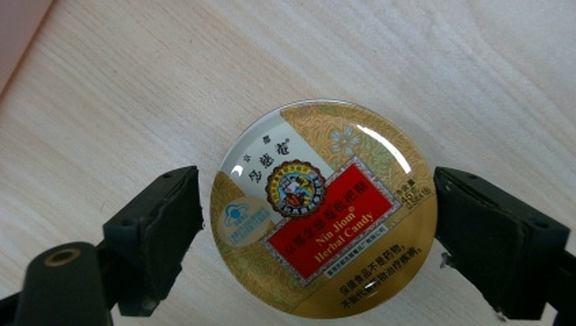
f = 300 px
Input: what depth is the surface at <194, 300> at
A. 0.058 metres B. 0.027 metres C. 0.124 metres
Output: C
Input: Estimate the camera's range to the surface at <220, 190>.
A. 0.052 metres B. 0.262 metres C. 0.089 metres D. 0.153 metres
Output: C
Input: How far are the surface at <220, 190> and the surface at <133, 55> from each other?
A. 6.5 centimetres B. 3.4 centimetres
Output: A
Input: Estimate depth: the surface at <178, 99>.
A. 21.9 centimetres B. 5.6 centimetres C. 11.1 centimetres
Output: C
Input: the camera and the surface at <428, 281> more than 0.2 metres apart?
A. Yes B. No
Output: B
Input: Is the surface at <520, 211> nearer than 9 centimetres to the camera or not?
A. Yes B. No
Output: A
